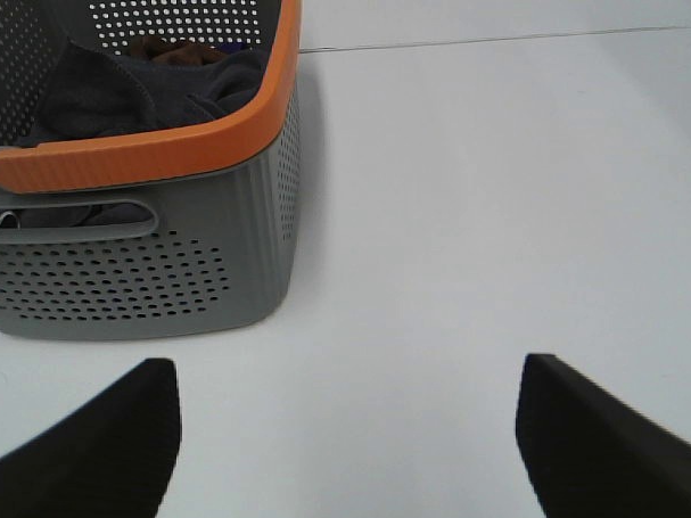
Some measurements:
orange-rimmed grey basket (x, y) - (157,256)
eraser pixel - Not in frame.
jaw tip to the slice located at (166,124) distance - Can't see any slice.
